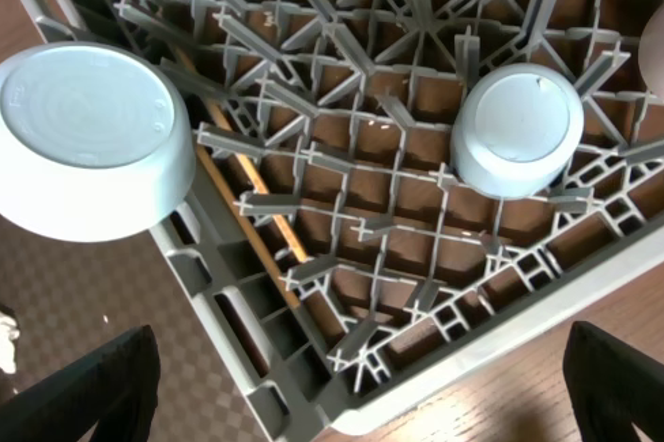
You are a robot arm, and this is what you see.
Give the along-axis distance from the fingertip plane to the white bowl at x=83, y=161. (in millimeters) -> 136 millimeters.
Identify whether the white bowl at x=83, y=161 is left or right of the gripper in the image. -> Left.
